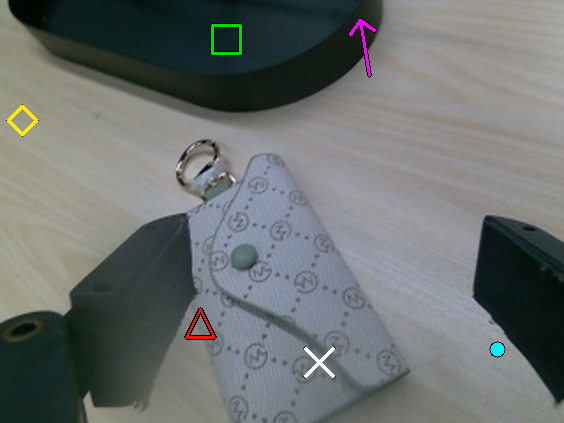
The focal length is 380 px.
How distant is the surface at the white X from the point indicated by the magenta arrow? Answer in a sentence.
The Euclidean distance from the point indicated by the magenta arrow to the surface at the white X measures 17.1 cm.
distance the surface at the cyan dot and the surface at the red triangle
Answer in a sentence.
distance from the surface at the cyan dot to the surface at the red triangle is roughly 11.4 cm
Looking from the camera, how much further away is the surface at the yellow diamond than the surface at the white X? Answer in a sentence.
Behind the surface at the white X, at a greater camera distance, sits the surface at the yellow diamond, by 13.9 cm.
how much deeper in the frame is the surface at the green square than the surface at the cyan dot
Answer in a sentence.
The surface at the green square is farther from the camera than the surface at the cyan dot by 11.5 cm.
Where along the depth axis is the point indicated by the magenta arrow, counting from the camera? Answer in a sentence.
The camera sees the point indicated by the magenta arrow at a depth of 20.1 cm.
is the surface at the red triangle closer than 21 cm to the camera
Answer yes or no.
Yes
